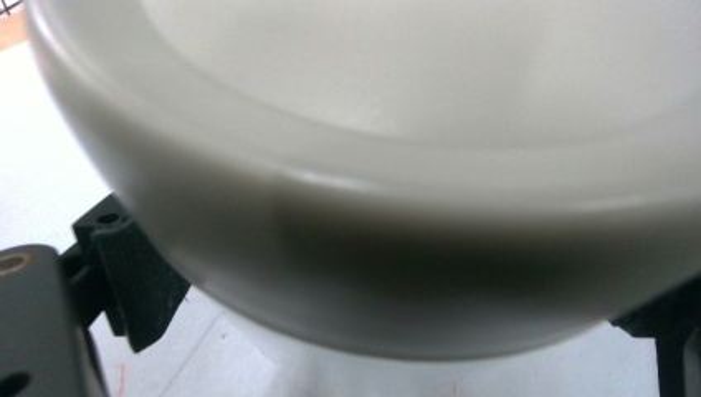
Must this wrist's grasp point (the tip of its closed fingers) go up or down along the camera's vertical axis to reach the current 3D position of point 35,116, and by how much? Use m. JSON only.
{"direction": "up", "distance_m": 0.054}

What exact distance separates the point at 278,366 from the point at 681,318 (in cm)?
14.6

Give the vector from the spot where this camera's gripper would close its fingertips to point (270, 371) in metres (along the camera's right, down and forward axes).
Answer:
(-0.041, 0.083, 0.056)

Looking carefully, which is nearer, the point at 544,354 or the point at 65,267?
the point at 65,267

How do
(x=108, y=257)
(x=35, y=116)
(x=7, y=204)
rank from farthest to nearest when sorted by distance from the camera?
(x=35, y=116) → (x=7, y=204) → (x=108, y=257)

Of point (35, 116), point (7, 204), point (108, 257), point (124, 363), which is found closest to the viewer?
point (108, 257)

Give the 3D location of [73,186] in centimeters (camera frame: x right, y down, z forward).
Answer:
(-17.2, -0.8, 22.1)

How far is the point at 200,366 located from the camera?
163 millimetres

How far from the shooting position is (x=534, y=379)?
165 millimetres

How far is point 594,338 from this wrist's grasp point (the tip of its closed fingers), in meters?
0.156

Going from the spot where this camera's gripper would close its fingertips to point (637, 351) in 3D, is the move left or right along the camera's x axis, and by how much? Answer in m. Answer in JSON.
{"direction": "right", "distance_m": 0.136}

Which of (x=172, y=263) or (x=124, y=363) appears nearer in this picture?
(x=172, y=263)

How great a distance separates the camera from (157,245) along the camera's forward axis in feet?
0.266

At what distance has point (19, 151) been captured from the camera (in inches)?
9.29

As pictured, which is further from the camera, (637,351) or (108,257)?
(637,351)

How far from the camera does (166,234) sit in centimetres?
8.0

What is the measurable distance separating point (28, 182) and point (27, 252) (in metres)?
0.205

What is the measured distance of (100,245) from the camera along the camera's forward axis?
0.221ft

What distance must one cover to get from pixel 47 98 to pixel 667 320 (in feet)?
1.199

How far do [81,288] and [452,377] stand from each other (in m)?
0.152

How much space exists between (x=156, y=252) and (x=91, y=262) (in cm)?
1.2

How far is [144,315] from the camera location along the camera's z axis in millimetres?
74

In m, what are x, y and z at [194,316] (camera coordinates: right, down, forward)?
(-0.077, 0.058, 0.176)

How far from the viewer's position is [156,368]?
16.2 centimetres

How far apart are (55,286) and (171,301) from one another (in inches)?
0.92

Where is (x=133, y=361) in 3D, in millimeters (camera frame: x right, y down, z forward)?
(-100, 74, 163)

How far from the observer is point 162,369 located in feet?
0.529
